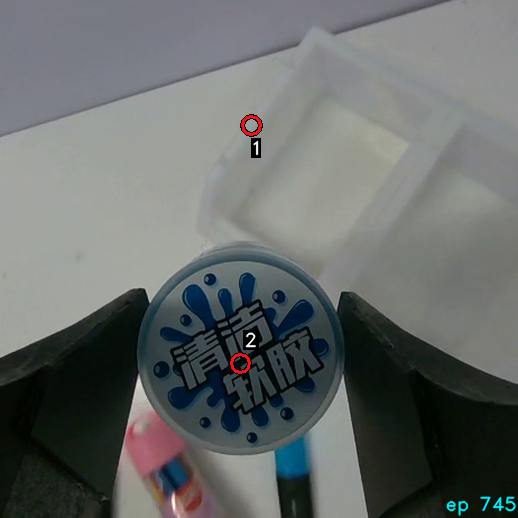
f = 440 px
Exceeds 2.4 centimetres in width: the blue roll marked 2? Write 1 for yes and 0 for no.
1

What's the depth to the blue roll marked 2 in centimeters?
12.1 centimetres

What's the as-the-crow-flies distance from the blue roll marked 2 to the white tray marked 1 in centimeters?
24.4 centimetres

